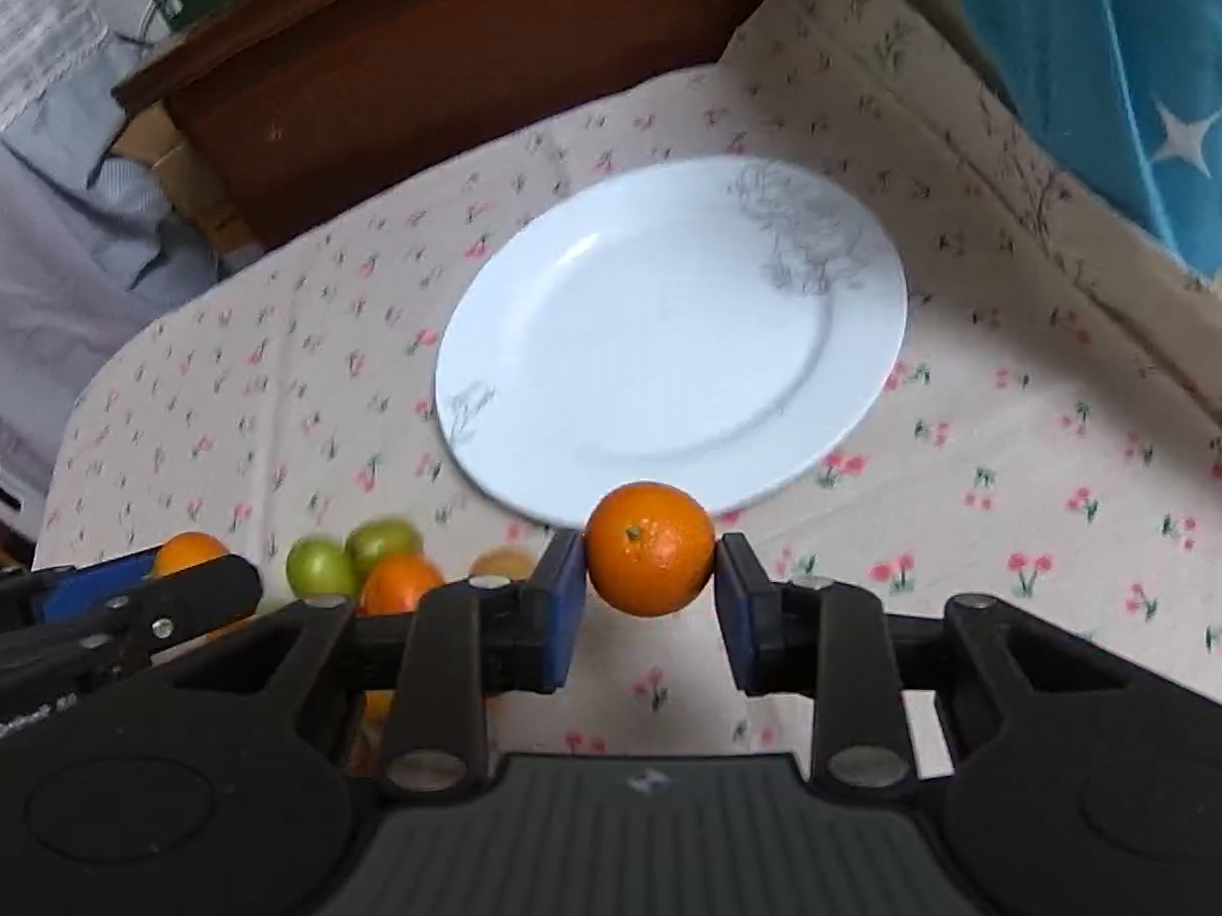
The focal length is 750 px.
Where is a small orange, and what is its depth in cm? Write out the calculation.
Position in the image: (650, 548)
Edge pixels: (650, 482), (650, 617)
Size in pixels = 617 − 482 = 135 px
Physical size ≈ 2.7 cm
Depth = focal length × physical size ÷ size in pixels = 750 × 2.7 ÷ 135 = 15.0 cm
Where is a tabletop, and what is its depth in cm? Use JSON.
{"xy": [1060, 501], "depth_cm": 21.9}
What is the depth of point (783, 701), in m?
0.208
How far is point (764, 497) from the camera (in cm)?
25.7
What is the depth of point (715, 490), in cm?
25.5
